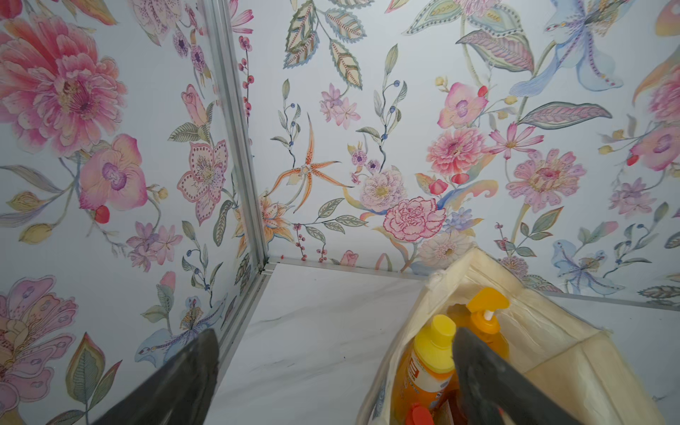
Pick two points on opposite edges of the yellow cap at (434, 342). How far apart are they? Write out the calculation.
Real size: about 6.5 cm
Endpoints: (433, 371), (435, 315)
Size in pixels = sqrt((435 - 433)^2 + (371 - 315)^2) = 56 px
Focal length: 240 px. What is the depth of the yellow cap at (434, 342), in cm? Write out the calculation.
Distance = focal length * real size / size in pixels = 240 * 6.5 / 56 = 27.9 cm
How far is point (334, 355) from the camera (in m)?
0.501
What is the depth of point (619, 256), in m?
0.607
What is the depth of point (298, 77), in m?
0.504
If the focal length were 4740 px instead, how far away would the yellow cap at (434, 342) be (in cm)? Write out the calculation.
Distance = focal length * real size / size in pixels = 4740 * 6.5 / 56 = 550.2 cm
